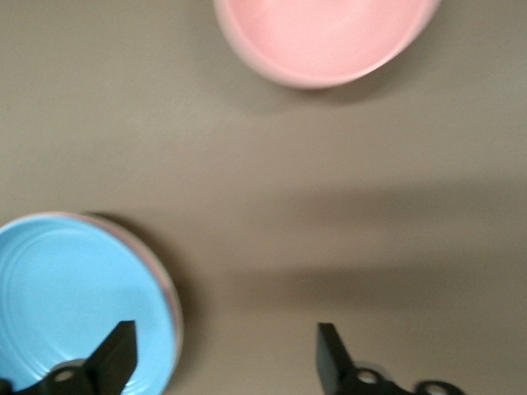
Operator: Determine whether the pink plate at (311, 44) is within 0.5 m of the end-effector fingertips. Write 1 for yes and 0 for no.
Robot: 1
Operator: Question for the scene: gripper goes 0.074 m ahead in its facing direction — is the blue plate at (56, 277) still beyond it? Write 1 for yes and 0 for no.
Robot: 1
Operator: Which direction and how far sideways to align the fingertips with the blue plate at (56, 277) in m?
Robot: left: 0.172 m
